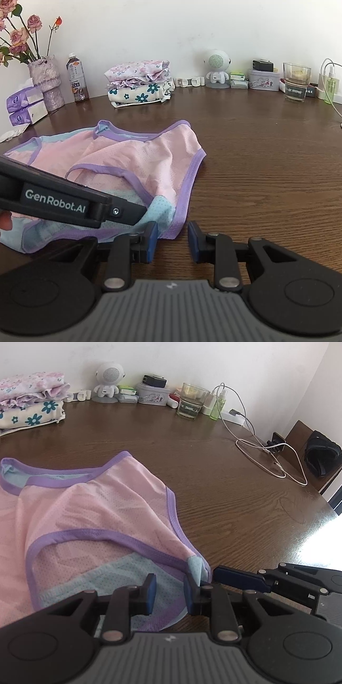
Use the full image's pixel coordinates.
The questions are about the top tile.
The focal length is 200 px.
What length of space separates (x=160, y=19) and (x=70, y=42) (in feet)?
1.263

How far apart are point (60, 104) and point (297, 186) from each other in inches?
34.19

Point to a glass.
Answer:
[296,81]

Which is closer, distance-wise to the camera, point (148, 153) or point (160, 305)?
point (160, 305)

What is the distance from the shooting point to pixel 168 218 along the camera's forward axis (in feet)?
0.547

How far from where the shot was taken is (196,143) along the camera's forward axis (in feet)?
0.856

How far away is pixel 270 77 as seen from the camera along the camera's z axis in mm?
529

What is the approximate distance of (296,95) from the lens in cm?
44.7

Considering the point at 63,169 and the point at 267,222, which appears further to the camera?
the point at 63,169

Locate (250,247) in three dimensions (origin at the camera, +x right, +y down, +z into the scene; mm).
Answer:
(38, 36, 83)

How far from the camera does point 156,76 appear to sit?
1.519 ft

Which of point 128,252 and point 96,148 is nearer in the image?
point 128,252

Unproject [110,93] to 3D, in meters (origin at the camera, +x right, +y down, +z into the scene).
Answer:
(-0.169, -0.217, 0.500)

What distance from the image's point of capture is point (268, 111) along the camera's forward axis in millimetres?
393

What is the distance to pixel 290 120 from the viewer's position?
0.346m

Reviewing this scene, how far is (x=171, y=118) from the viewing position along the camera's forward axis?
1.299 feet

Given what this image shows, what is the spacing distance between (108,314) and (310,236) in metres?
0.182

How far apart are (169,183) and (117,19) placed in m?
0.692
